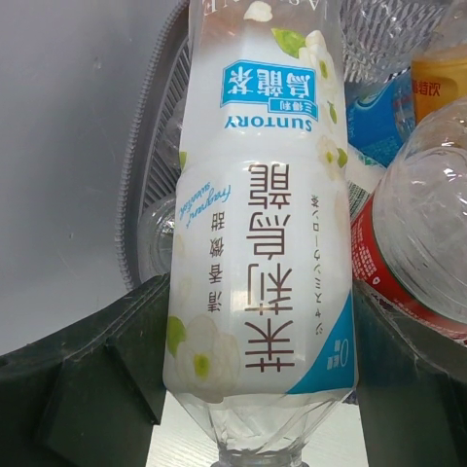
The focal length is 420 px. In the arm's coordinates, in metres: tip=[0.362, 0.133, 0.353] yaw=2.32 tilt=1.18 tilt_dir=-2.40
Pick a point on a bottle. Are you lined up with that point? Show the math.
Bottle: at (260, 355)
Where the gripper would land, going straight down: (262, 285)
Gap right in the image ≈ 0.000 m
Gap up in the image ≈ -0.025 m
Image right, in the arm's axes = (cos(yaw), sin(yaw)) = (cos(2.32), sin(2.32)) = (-0.681, 0.732)
Image up, in the arm's axes = (-sin(yaw), cos(yaw)) = (-0.732, -0.681)
Move = gap right * image right + gap up * image up = 0.000 * (-0.681, 0.732) + (-0.025) * (-0.732, -0.681) = (0.018, 0.017) m
Target = tip + move = (0.362, 0.133) + (0.018, 0.017) = (0.380, 0.150) m
Length of the move = sqrt(0.018^2 + 0.017^2) = 0.025 m
Lined up (within 0.02 m)? 0.025 >= 0.02, so no
